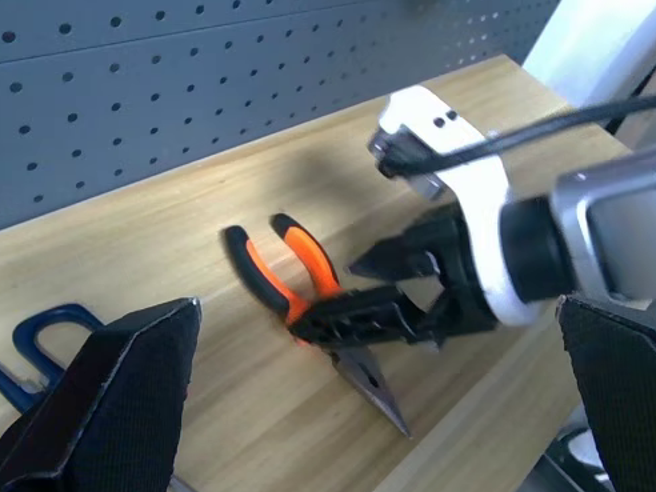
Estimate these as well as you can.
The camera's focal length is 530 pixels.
Question: Judging by depth only, is the point at <412, 51> nearer to the viewer than the point at <338, 240>?
A: No
B: Yes
Answer: A

Question: Distance of the point at <506, 18> from the lens?
A: 209.2 centimeters
B: 134.7 centimeters
C: 86.7 centimeters
D: 55.9 centimeters
Answer: D

Question: From this vantage point, how far off is the point at <155, 192>?
A: 50.3 centimeters
B: 73.5 centimeters
C: 23.6 centimeters
D: 34.5 centimeters
Answer: D

Question: Distance of the point at <412, 51> relative to the point at <128, 182>?
A: 14.1 centimeters
B: 7.2 centimeters
C: 27.5 centimeters
D: 53.9 centimeters
Answer: C

Question: Estimate the camera's range to the point at <122, 4>.
A: 25.5 centimeters
B: 16.5 centimeters
C: 39.3 centimeters
Answer: A

Question: Say the depth of the point at <128, 182>.
A: 16.9 centimeters
B: 34.1 centimeters
Answer: B

